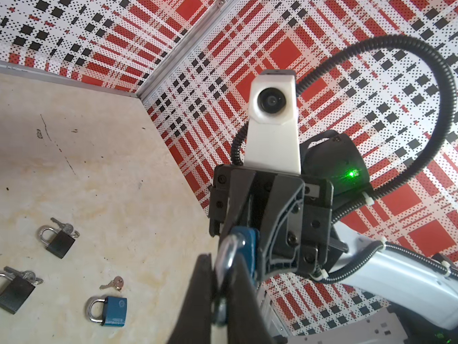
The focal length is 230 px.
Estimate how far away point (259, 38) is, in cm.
72.1
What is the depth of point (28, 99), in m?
0.483
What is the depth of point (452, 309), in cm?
27.9
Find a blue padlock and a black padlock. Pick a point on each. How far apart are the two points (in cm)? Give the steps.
Blue padlock: at (114, 310), depth ≈ 36.4 cm
Black padlock: at (10, 299), depth ≈ 28.7 cm
Gap in the image plane ≈ 11.7 cm
Depth gap = 36.4 - 28.7 = 7.7 cm
Straight-line distance = sqrt(gap in the image plane^2 + depth gap^2) = sqrt(11.7^2 + 7.7^2) = 14.0 cm
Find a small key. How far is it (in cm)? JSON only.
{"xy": [116, 283], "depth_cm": 40.4}
